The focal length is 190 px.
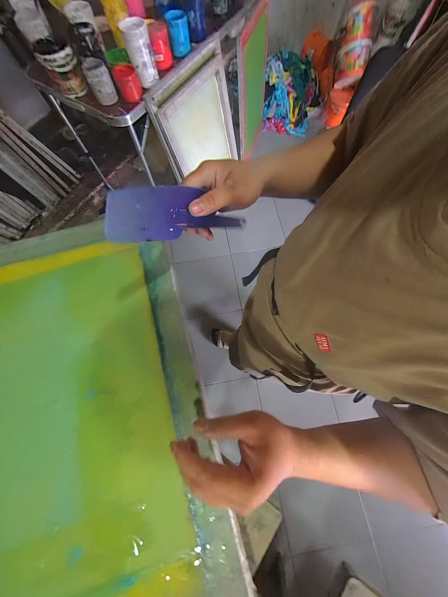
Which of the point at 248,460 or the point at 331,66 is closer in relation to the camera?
the point at 248,460

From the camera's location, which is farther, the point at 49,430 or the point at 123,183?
the point at 123,183

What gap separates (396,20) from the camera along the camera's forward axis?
1306 millimetres

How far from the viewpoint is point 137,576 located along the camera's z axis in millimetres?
200

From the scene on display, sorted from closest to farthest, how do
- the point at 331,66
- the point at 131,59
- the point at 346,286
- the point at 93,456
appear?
the point at 346,286 → the point at 93,456 → the point at 131,59 → the point at 331,66

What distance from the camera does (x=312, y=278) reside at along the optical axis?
0.23 m

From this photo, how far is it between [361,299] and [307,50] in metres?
2.49

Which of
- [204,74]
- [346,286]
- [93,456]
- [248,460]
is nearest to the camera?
[248,460]

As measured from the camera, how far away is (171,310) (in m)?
0.28

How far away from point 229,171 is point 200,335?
1.06 meters

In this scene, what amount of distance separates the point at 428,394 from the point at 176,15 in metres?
1.46

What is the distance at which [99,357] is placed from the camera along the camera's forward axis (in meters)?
0.26

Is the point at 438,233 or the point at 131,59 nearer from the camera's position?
the point at 438,233

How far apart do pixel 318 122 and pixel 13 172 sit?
7.125 ft

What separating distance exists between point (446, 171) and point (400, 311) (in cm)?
9.1

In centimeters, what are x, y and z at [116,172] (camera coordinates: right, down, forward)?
(-81.5, -95.9, 147.1)

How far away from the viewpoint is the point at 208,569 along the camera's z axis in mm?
200

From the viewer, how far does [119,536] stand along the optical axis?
21.1 cm

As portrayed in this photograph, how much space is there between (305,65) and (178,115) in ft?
4.93

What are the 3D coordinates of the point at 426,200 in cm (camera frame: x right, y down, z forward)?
(13.1, -6.3, 12.5)

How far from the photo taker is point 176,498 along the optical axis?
21.9 centimetres

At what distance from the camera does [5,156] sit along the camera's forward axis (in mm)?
1012

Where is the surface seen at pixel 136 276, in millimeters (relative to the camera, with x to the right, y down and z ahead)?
(-129, -33, 287)
